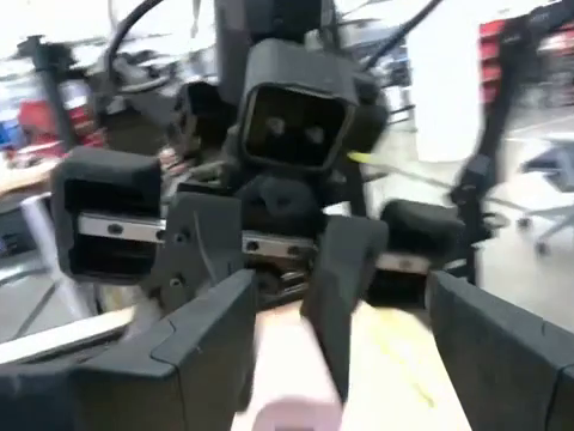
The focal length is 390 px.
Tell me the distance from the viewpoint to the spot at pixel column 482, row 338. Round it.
Around 8 centimeters
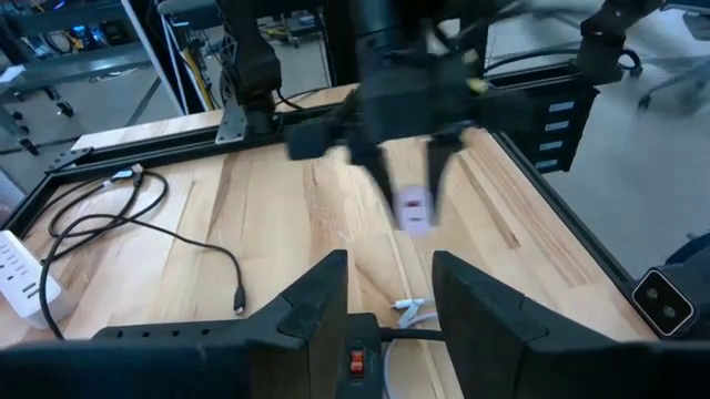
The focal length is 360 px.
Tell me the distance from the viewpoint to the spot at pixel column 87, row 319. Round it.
Around 40 centimeters
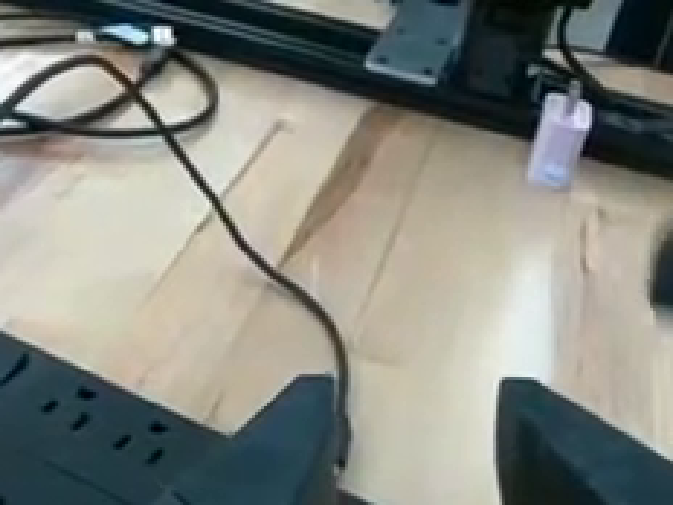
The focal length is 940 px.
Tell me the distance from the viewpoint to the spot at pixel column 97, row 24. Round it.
Around 66 centimeters
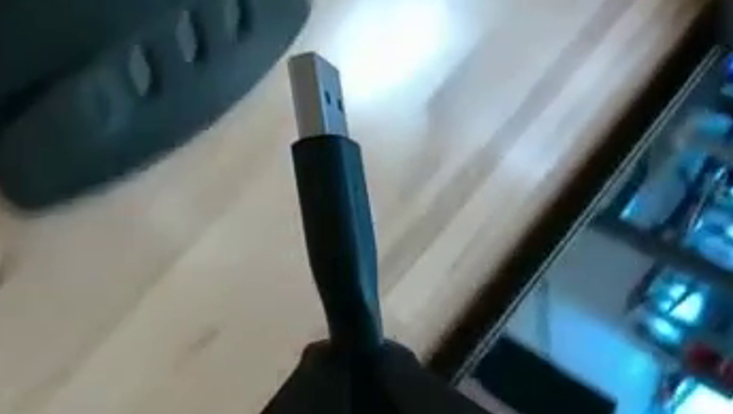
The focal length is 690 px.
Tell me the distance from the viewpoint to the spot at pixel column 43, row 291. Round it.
Around 20 centimeters
